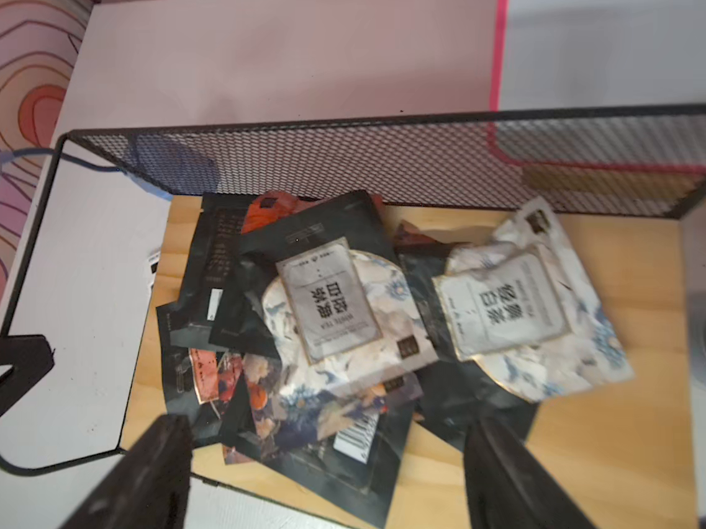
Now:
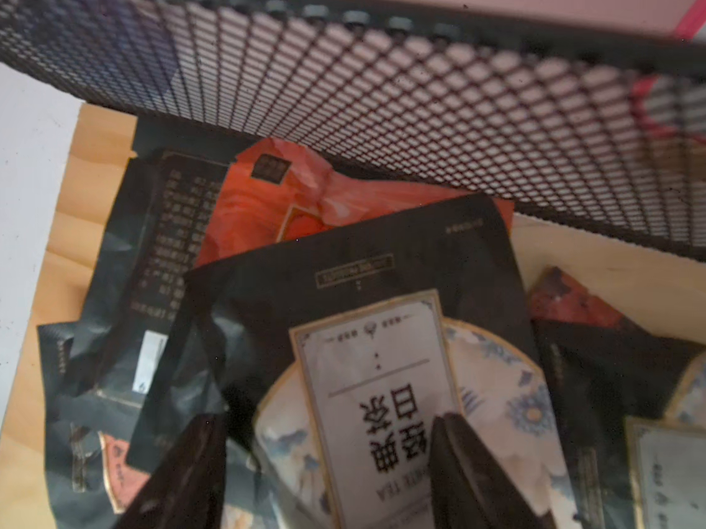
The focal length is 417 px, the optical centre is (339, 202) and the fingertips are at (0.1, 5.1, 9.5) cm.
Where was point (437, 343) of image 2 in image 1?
[348, 262]
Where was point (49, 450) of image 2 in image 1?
[164, 376]
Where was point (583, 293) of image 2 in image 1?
[416, 231]
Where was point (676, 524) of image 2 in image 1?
[464, 325]
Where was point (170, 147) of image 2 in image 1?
[219, 205]
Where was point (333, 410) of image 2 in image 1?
[298, 294]
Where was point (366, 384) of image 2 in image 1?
[314, 283]
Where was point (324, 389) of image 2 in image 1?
[293, 286]
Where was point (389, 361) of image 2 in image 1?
[324, 272]
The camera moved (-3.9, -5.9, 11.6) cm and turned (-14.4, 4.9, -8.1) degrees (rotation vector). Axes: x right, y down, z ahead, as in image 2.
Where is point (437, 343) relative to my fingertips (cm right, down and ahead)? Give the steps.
In image 1: (348, 262)
Lens distortion: small
Without the rotation = (348, 262) rotated by (14.4, -4.9, 8.1) degrees = (311, 155)
Parallax in y = 155 - 343 = -188 px
Pixels from centre = 155 - 202 = -47 px
Depth = (focal length * move down - pixels from centre * move ahead) / parallax = (417 * (-5.9) - (-47) * 11.6) / (-188) = (-2460.3 - (-545.2)) / (-188) = -1915.1 / (-188) = 10.2 cm
Right of the camera ~ 2.4 cm
Down from the camera ~ 3.2 cm
From the fingertips = (right, down, depth) - fingertips = (2.4, 3.2, 10.2) - (0.1, 5.1, 9.5) = (2.3, -1.9, 0.7) cm
Between the fingers? maybe
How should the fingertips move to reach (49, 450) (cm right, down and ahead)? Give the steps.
In image 1: (164, 376)
Lens distortion: small
Without the rotation = (164, 376) rotated by (14.4, -4.9, 8.1) degrees = (118, 240)
Parallax in y = 240 - 450 = -210 px
Pixels from centre = 240 - 202 = 38 px
Depth = (focal length * move down - pixels from centre * move ahead) / parallax = (417 * (-5.9) - 38 * 11.6) / (-210) = (-2460.3 - 440.8) / (-210) = -2901.1 / (-210) = 13.8 cm
Right of the camera ~ -9.6 cm
Down from the camera ~ 7.7 cm
From the fingertips = (right, down, depth) - fingertips = (-9.6, 7.7, 13.8) - (0.1, 5.1, 9.5) = (-9.7, 2.6, 4.3) cm
Between the fingers? no
